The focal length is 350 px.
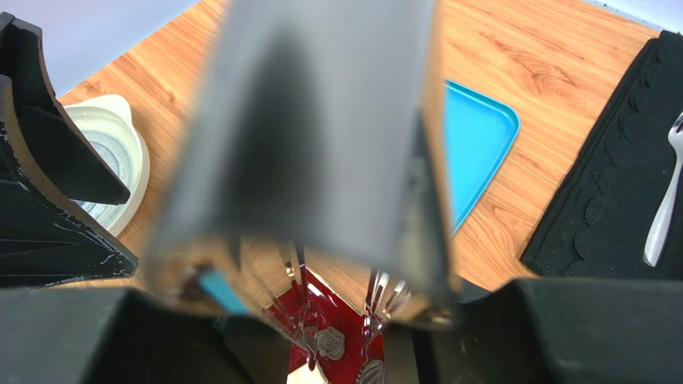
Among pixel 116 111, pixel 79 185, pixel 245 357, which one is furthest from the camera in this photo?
pixel 116 111

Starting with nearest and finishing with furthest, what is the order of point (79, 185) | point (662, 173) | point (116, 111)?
1. point (79, 185)
2. point (662, 173)
3. point (116, 111)

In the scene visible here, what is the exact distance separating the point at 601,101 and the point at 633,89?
3.3cm

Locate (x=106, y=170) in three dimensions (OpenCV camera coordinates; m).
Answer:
(-0.161, -0.014, 0.238)

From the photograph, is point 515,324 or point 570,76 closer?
point 515,324

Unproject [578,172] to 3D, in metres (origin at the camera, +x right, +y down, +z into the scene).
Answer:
(0.232, -0.017, 0.328)

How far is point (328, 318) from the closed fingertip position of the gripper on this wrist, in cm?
16.4

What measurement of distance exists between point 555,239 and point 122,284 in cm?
39.0

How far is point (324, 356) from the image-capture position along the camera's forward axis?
0.873 ft

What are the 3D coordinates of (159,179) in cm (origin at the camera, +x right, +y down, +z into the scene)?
(-18.5, -1.2, 35.8)

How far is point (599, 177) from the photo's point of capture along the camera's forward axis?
32.3 cm

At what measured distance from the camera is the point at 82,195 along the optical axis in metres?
0.24

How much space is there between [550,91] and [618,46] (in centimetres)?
11.5

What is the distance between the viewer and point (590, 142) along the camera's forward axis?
34.6cm

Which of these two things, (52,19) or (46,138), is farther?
(52,19)

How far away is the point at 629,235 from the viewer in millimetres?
298

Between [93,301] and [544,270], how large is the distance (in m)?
0.32

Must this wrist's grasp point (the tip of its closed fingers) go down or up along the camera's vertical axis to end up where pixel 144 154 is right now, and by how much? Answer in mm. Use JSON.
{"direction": "up", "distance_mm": 53}

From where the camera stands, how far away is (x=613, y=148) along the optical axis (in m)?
0.34

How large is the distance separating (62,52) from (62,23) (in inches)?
1.38

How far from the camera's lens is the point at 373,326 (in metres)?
0.28

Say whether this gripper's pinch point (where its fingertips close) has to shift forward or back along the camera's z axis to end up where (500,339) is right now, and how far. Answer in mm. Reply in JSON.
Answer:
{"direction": "back", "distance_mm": 111}

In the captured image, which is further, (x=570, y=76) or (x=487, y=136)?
(x=570, y=76)

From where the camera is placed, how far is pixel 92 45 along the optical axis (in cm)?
45.1

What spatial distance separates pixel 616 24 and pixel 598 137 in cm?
18.6

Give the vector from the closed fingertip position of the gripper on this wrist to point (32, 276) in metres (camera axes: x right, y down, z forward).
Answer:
(-0.149, 0.025, 0.018)

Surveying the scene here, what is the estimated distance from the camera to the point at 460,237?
1.033 ft
